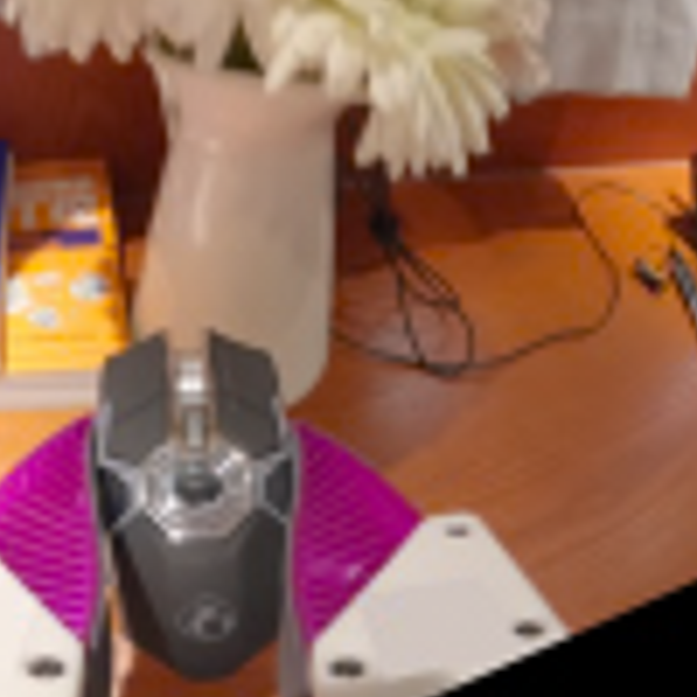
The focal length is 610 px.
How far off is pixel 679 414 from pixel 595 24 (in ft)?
1.020

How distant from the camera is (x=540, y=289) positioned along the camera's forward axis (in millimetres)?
524

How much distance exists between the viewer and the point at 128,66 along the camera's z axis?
0.402 metres

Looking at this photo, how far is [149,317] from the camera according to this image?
33.5 centimetres

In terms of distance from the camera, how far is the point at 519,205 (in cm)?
60.7

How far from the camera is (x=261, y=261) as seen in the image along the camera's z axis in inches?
11.79

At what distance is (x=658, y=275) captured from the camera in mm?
559

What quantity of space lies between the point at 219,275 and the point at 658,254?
0.519 meters

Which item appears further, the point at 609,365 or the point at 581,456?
the point at 609,365

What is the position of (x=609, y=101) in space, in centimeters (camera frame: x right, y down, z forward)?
(32.8, -26.1, 63.7)

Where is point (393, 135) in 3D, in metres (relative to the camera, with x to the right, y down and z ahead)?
(0.015, -0.061, 0.173)

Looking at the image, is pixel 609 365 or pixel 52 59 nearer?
pixel 52 59

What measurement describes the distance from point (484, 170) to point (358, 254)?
0.218 metres

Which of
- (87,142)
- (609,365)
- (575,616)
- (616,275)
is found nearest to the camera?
(575,616)

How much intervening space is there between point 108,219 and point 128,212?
0.060 m

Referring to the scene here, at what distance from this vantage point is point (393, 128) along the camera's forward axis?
172 millimetres

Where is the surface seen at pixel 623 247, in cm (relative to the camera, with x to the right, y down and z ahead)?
(30.0, -8.5, 59.8)

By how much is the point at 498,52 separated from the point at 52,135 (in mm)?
371

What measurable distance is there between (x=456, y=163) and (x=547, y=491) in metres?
0.267

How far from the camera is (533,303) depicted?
0.510m

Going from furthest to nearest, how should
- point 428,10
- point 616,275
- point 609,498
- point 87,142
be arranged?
point 616,275
point 87,142
point 609,498
point 428,10

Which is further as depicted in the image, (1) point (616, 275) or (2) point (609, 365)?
(1) point (616, 275)

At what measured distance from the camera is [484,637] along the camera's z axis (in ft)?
0.276
